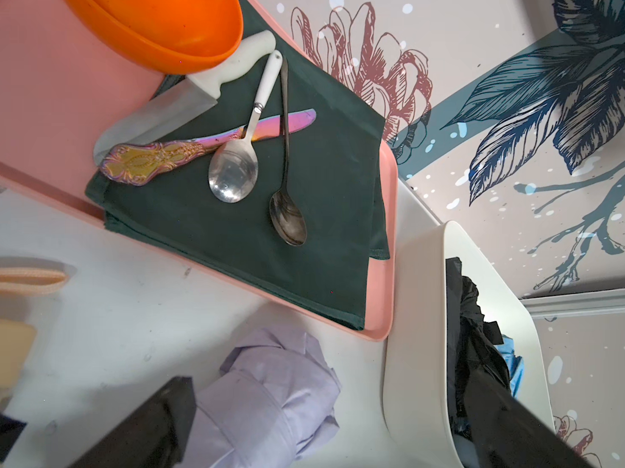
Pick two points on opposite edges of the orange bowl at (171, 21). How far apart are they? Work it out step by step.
True span ≈ 9.4 cm
Edges: (86, 25), (242, 25)
Span in the image = 242 − 86 = 156 px
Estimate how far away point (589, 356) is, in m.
0.678
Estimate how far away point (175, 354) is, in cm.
17.8
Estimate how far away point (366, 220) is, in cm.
33.6
